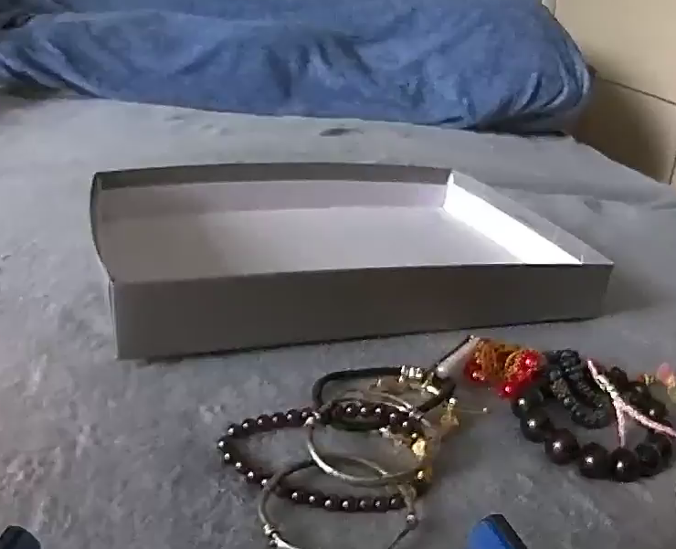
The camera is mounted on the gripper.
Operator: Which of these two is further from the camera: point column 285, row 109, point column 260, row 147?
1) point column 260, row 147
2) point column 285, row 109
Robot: 2) point column 285, row 109
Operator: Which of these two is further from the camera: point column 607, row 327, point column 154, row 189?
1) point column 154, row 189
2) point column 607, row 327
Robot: 1) point column 154, row 189
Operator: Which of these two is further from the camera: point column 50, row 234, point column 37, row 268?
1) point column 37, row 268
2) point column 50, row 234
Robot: 2) point column 50, row 234
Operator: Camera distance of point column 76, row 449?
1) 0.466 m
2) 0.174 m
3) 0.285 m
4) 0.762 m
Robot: 2) 0.174 m
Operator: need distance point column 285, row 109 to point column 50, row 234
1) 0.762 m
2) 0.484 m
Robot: 1) 0.762 m
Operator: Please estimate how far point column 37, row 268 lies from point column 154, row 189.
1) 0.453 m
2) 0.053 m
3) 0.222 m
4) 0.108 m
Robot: 4) 0.108 m
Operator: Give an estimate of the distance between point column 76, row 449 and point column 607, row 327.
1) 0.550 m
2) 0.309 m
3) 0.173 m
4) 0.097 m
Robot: 2) 0.309 m
